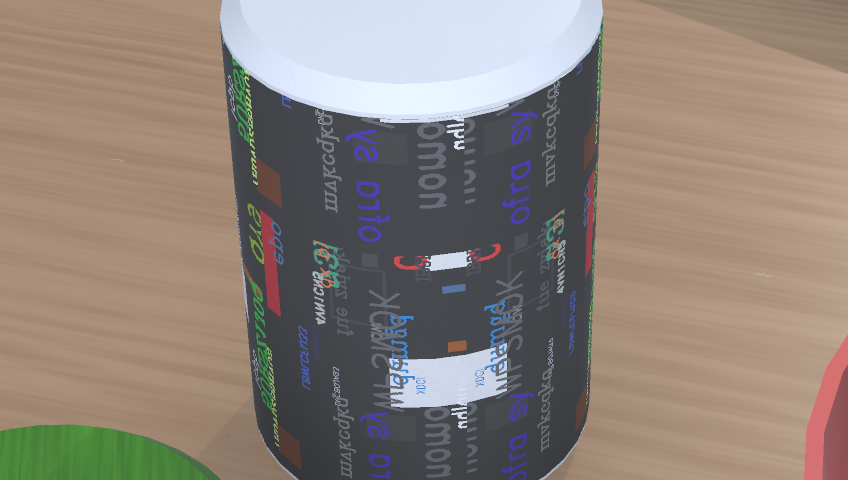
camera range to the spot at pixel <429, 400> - 43.8 centimeters
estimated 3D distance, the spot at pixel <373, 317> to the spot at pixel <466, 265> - 2.2 centimeters
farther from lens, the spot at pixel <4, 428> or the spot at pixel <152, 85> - The spot at pixel <152, 85>
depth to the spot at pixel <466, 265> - 41.8 centimeters
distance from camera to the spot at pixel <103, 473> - 42.6 centimeters
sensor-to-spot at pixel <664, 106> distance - 58.2 centimeters
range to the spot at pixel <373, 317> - 42.6 centimeters
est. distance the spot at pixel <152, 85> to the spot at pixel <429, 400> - 18.9 centimeters
